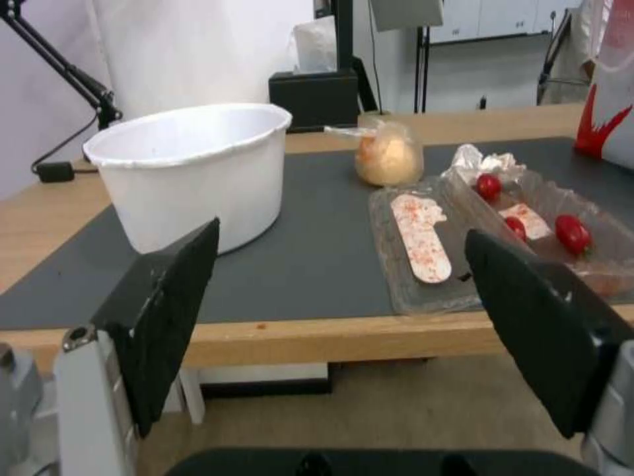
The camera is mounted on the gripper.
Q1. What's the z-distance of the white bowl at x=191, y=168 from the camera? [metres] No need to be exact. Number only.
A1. 0.28

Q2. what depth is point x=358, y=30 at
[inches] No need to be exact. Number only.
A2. 106

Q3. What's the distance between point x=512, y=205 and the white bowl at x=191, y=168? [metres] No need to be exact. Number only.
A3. 0.34

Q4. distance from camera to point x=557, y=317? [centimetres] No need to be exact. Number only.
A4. 8

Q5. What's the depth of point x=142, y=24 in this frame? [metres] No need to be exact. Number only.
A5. 0.80

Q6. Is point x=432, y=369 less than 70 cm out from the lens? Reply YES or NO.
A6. NO

